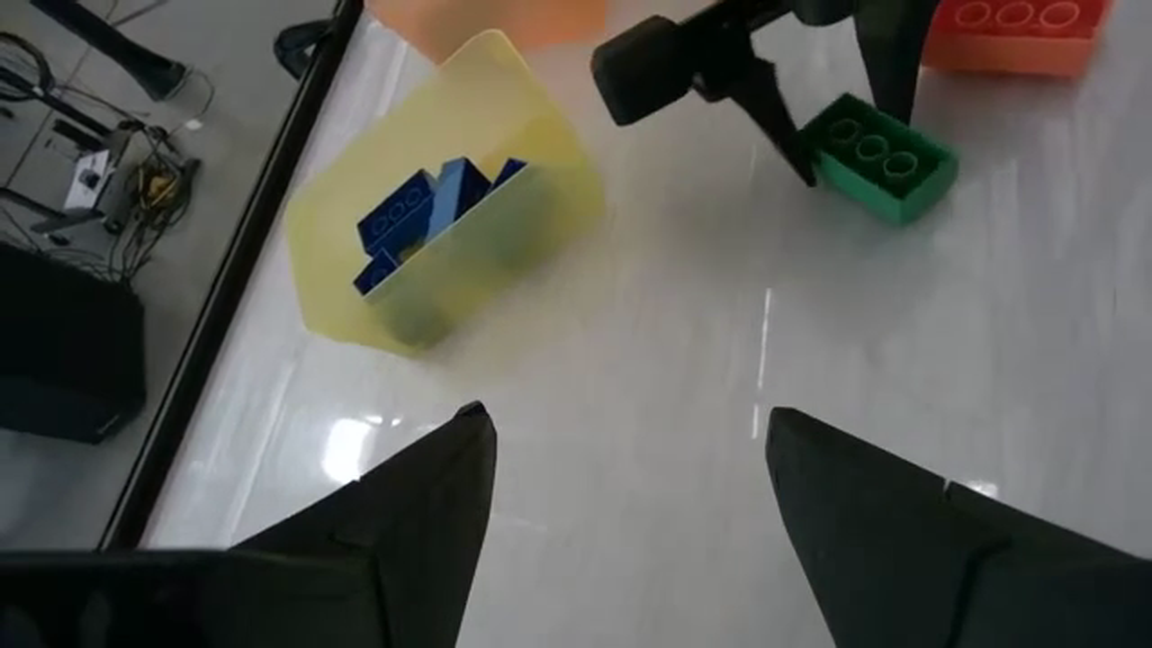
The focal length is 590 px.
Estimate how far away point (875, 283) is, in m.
0.254
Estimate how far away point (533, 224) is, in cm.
32.5
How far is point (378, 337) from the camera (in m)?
0.342
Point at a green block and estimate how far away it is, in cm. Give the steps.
Position in the image: (882, 162)
Opposite edges: (811, 121), (940, 198)
Apparent size = sqrt((940 - 811)**2 + (198 - 121)**2) = 150 px
True size ~ 6.7 cm
Depth = focal length * true size / apparent size = 590 * 6.7 / 150 = 26.4 cm
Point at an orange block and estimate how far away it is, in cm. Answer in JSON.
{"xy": [1017, 36], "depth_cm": 24.3}
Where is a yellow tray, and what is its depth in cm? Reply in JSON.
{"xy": [481, 114], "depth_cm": 39.2}
